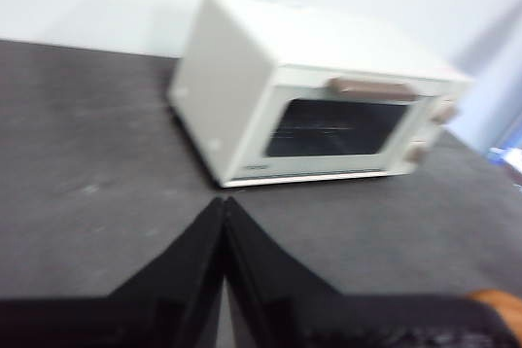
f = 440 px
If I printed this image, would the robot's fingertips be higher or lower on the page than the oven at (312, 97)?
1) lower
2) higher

1

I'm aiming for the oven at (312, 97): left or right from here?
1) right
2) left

1

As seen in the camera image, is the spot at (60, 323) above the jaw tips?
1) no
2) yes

1

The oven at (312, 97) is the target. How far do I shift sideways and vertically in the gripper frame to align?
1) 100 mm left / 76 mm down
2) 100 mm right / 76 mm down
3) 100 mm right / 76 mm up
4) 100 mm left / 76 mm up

2

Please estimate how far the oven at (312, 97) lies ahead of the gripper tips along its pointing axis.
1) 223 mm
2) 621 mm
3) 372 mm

3

